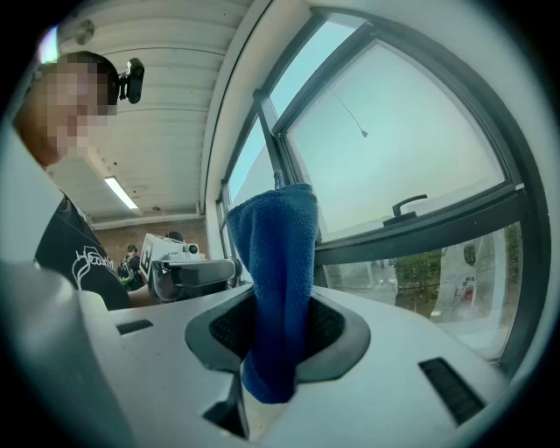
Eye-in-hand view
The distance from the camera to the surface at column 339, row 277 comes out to 667mm.
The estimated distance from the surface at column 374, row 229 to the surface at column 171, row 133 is 2509mm.
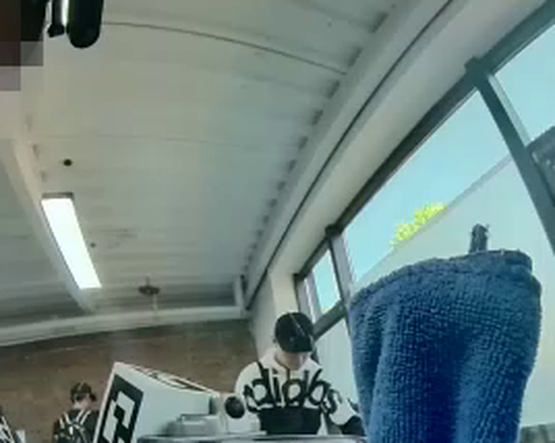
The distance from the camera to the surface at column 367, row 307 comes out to 91mm.
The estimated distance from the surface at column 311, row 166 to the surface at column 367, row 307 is 2360mm.
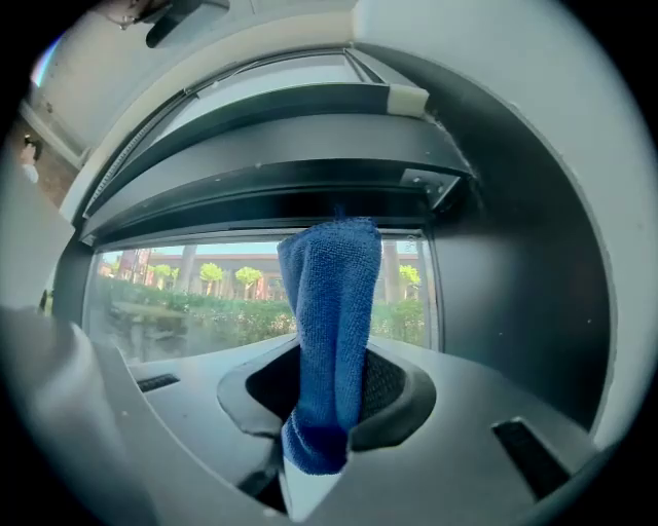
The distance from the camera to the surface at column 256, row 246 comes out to 193mm.
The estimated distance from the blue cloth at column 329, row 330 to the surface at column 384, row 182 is 131mm.
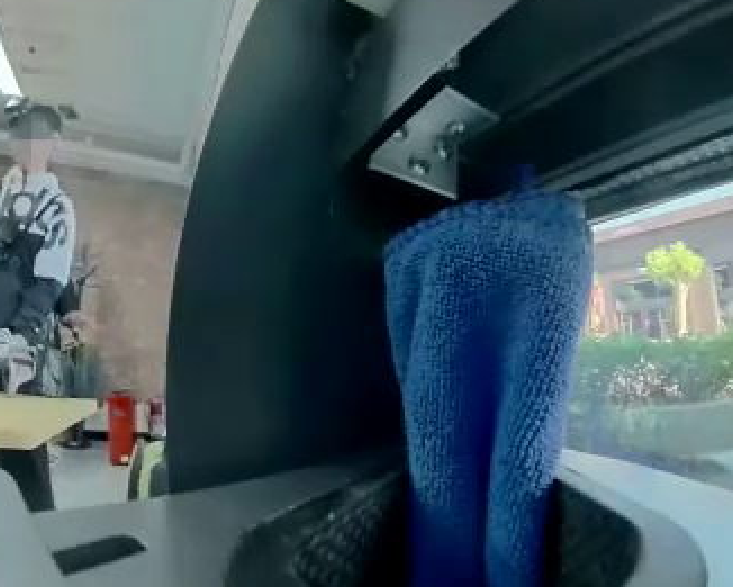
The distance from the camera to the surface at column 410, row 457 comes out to 84mm.
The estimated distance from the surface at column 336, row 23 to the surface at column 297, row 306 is 121mm.
